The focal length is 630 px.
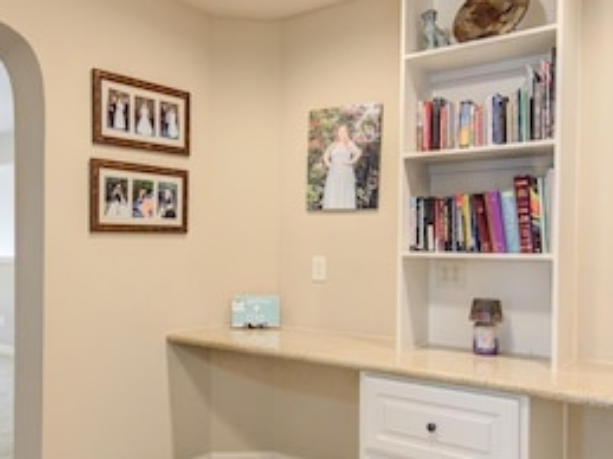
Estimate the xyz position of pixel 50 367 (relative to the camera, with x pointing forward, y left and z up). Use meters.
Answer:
(2.53, 1.07, -0.58)

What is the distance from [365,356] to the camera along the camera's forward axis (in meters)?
2.52

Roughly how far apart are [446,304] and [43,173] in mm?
1812

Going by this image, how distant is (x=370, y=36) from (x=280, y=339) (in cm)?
153

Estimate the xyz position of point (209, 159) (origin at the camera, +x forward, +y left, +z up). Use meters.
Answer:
(3.31, 0.53, 0.36)

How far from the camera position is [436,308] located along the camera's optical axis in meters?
2.86

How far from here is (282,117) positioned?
344 cm

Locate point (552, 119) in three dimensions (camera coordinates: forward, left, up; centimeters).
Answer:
(238, -88, 39)

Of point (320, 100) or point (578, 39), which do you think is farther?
point (320, 100)

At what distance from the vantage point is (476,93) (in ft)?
9.08

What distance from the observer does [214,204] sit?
3320 millimetres

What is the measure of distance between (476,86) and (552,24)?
1.32 feet

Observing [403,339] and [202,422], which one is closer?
[403,339]

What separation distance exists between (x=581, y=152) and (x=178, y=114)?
1810mm

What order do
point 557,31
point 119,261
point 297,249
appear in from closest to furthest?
1. point 557,31
2. point 119,261
3. point 297,249

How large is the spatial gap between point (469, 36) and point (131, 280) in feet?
5.92

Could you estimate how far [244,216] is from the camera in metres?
3.38

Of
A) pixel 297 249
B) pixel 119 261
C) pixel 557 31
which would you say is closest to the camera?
pixel 557 31

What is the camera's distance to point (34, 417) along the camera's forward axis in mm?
2533

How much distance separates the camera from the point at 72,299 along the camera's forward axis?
2615 mm

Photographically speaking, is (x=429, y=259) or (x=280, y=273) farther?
(x=280, y=273)

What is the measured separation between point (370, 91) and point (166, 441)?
200 cm

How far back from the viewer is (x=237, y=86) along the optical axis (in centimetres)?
340
